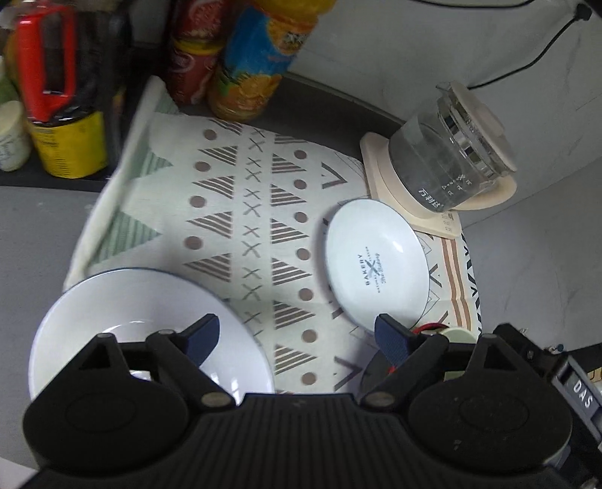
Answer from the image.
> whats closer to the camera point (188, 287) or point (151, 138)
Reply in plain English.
I'd say point (188, 287).
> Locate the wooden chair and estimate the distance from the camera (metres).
This image doesn't seem to have a wooden chair in it.
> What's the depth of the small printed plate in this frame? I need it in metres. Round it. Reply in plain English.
Roughly 0.35m.
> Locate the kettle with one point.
(451, 150)
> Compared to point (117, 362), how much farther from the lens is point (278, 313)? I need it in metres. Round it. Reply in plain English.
About 0.20m.
